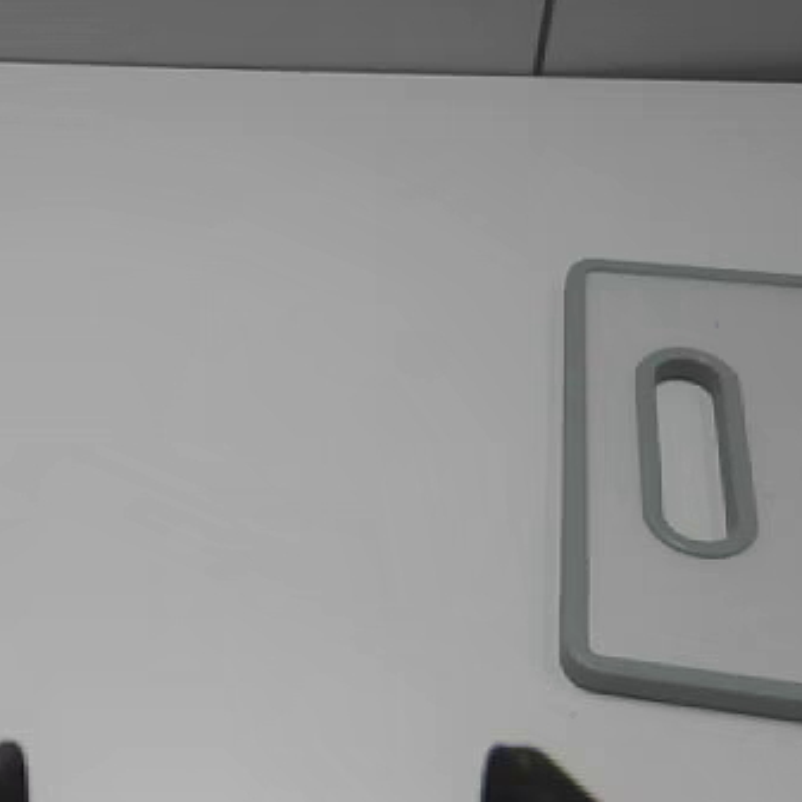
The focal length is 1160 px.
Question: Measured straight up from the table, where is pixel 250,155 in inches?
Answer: Relative to the table, the height of pixel 250,155 is 0.0 inches.

